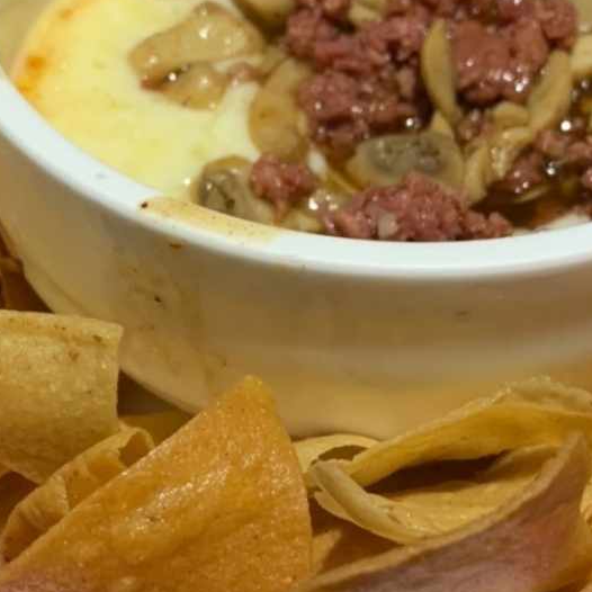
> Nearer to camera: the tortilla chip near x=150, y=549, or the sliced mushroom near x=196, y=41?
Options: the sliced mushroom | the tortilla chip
the tortilla chip
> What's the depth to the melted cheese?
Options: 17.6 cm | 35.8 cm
35.8 cm
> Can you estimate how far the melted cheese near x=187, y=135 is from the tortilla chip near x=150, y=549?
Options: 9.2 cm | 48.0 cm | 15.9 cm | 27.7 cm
9.2 cm
